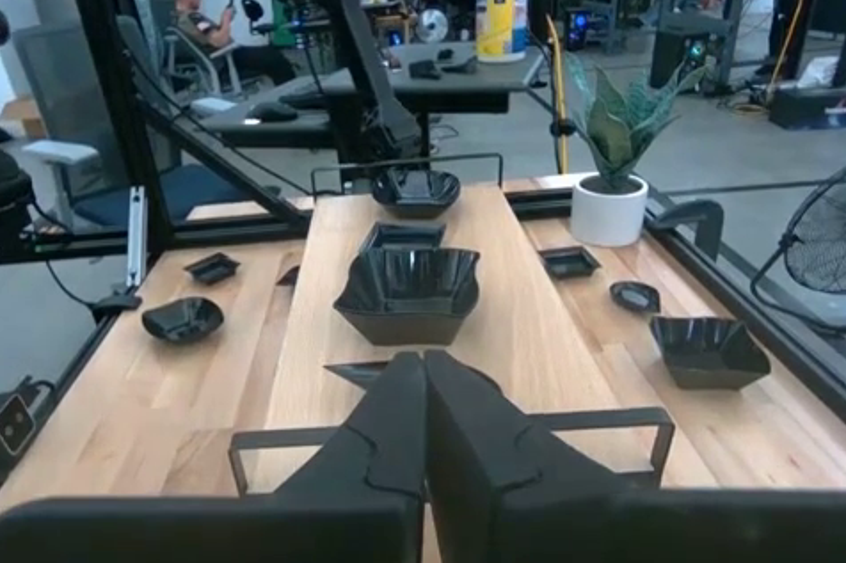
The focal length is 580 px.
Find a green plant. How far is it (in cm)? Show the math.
Location: (619, 121)
Endpoints: (622, 192), (633, 81)
Span in the image = √((633 − 622)² + (192 − 81)²) = 112 px
Physical span ≈ 14.2 cm
Depth = focal length × physical span ÷ span in the image = 580 × 14.2 ÷ 112 = 73.5 cm
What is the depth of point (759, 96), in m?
4.017
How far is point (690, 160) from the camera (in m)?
3.332
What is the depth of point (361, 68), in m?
0.812
